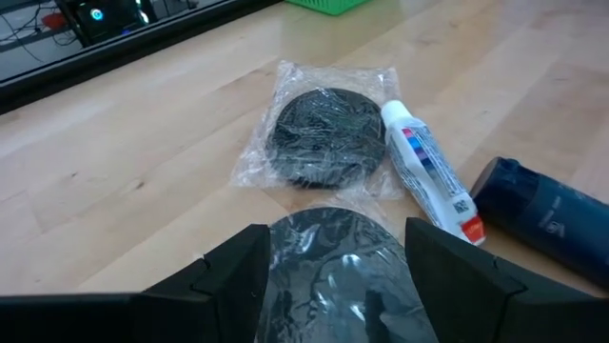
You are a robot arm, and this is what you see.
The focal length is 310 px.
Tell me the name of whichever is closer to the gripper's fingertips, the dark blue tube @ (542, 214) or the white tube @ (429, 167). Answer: white tube
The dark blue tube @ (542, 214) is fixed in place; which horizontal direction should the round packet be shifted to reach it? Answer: right
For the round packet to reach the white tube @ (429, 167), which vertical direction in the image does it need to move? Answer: up
